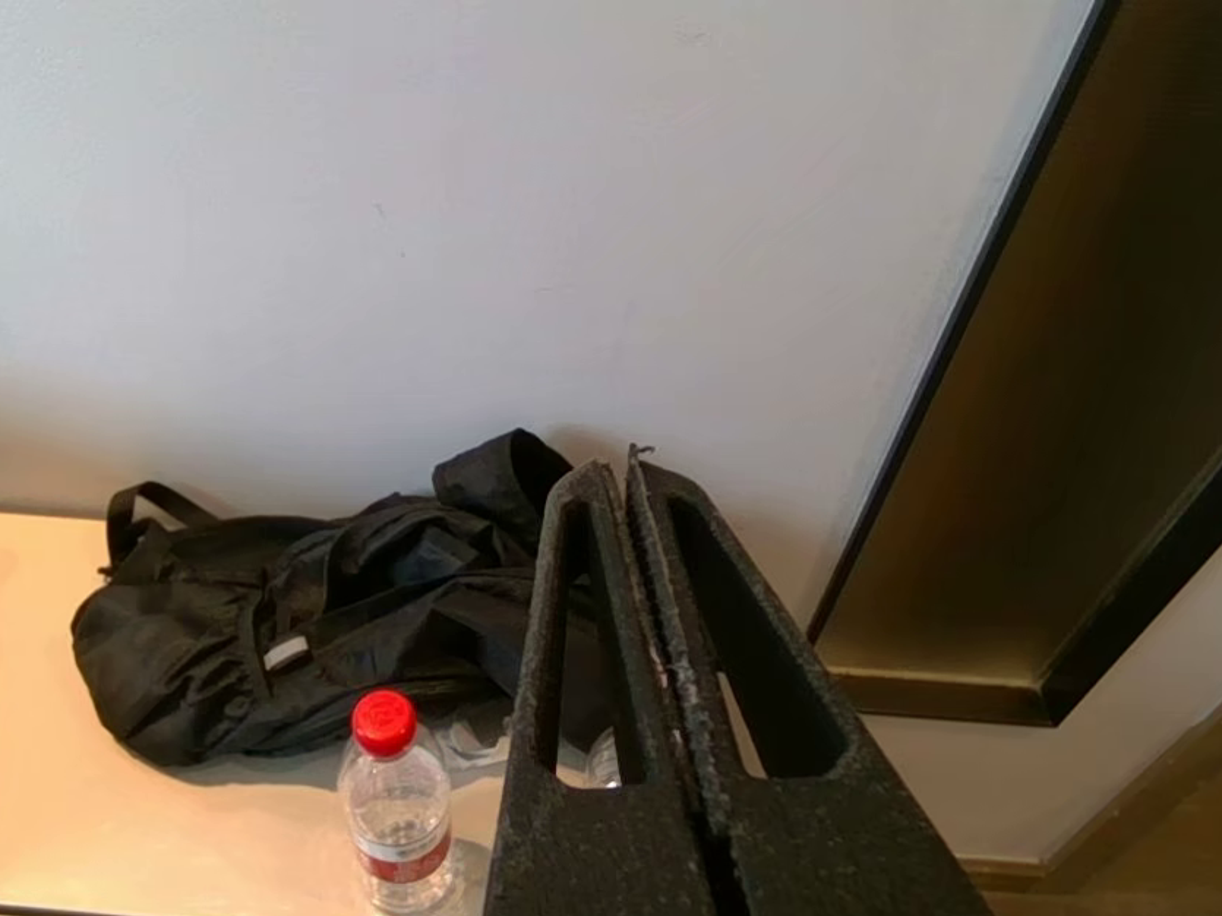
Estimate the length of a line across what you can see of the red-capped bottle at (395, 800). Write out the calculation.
Actual size ≈ 6.0 cm
Opposite edges: (348, 813), (450, 787)
Size in the image = √((450 − 348)² + (813 − 787)²) = 105 px
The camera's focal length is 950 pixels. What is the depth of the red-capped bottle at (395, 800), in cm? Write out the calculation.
Depth = focal length × actual size / size in the image = 950 × 6.0 / 105 = 54.3 cm
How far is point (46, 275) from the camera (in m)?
0.69
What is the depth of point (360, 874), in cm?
66.6
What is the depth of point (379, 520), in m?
0.72
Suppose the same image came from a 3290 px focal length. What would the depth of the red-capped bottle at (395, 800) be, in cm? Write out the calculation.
Depth = focal length × actual size / size in the image = 3290 × 6.0 / 105 = 188.0 cm
